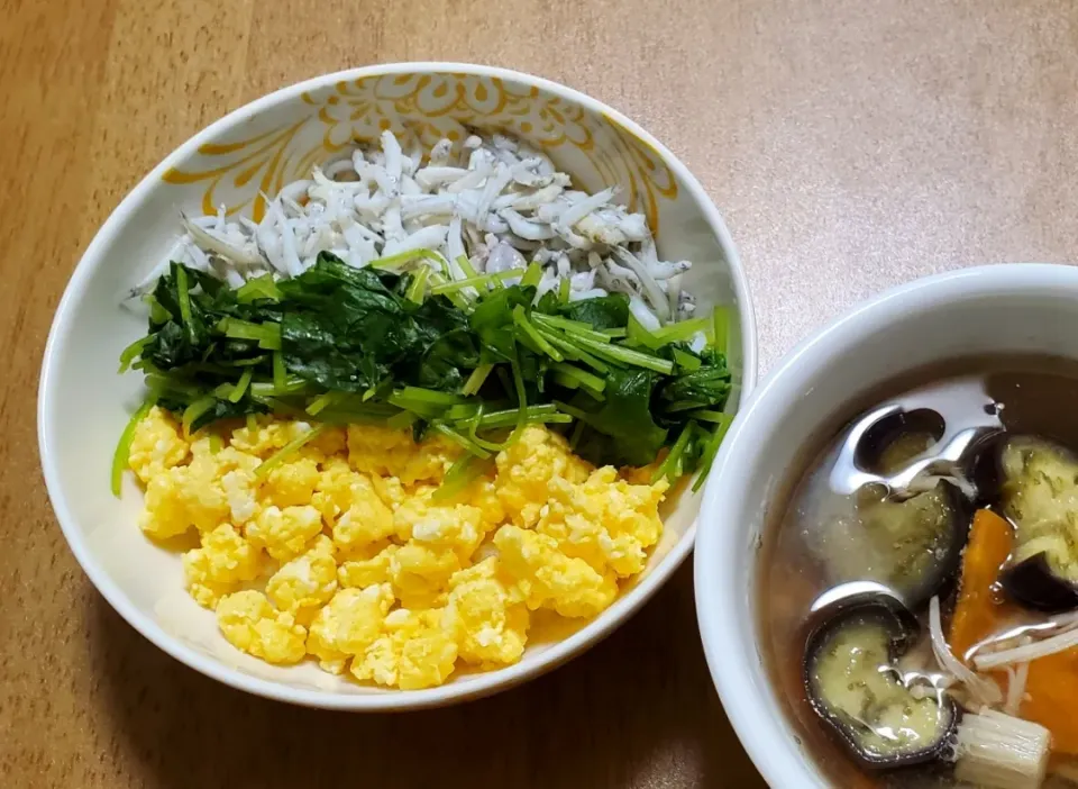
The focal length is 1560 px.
Not the pixel distance, the real one: how far is the eggplant slice at x=876, y=688 from the green leafy vegetable at x=437, y=359 (centimetres)? Answer: It comes to 12.7cm.
how wide the white ceramic bowl at x=240, y=181 is (centimetres)? Answer: Approximately 16.9cm.
What's your best estimate of how long the green leafy vegetable is (centimetres)? Answer: Somewhere around 13.9cm.
How big is the scrambled egg along its longest side (centimetres)? Answer: 11.5cm or so.
Could you work out the distance between the scrambled egg at x=391, y=543 and the carrot piece at x=980, y=582 (centimetres)? Answer: About 13.6cm apart.
The carrot piece at x=980, y=582 and the white ceramic bowl at x=240, y=181: which one is nearer to the camera? Answer: Closer: the carrot piece
